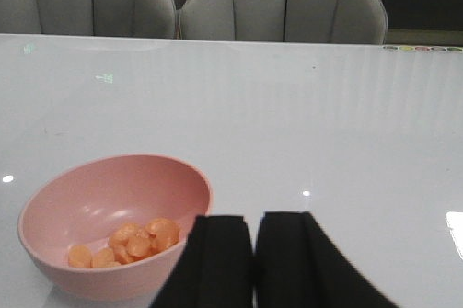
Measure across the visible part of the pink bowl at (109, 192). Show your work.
Physical size ≈ 13.0 cm
Opposite edges: (65, 290), (150, 154)
Apparent size = √((150 - 65)² + (290 - 154)²) = 160 px
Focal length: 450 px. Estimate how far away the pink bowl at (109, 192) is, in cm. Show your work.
Depth = focal length · physical size / apparent size = 450 · 13.0 / 160 = 36.6 cm
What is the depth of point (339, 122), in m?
0.56
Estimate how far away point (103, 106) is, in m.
0.61
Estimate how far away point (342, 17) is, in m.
1.01
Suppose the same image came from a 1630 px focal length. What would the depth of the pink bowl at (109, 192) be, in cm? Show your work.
Depth = focal length · physical size / apparent size = 1630 · 13.0 / 160 = 132.4 cm
